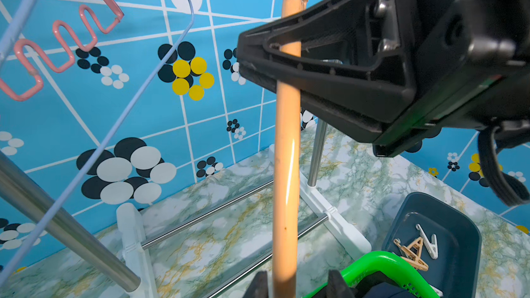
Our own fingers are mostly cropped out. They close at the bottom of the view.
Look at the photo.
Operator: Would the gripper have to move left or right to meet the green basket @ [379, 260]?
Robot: It's right for the green basket @ [379, 260].
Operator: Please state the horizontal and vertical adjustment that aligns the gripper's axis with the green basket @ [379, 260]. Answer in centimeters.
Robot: It's 15.5 cm to the right and 23.5 cm down in the gripper's frame.
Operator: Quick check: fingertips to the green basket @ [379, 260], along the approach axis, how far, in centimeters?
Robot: Approximately 20.4 cm.
